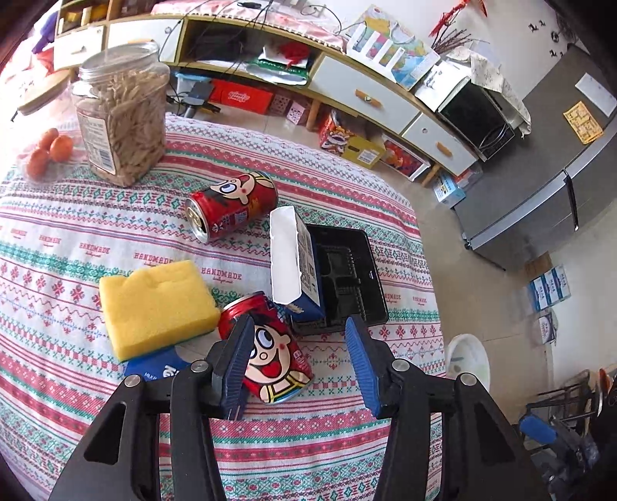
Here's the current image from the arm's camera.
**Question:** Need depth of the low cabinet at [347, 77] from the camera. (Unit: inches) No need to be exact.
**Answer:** 28in.

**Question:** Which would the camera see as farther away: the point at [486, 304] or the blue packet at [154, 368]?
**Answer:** The point at [486, 304].

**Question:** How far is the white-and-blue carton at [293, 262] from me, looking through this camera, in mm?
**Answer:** 177mm.

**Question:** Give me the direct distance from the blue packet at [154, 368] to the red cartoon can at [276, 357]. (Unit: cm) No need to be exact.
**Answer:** 9cm.

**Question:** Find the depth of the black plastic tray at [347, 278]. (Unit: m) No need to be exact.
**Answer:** 0.25m.

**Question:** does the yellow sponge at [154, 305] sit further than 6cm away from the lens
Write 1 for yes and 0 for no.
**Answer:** 1

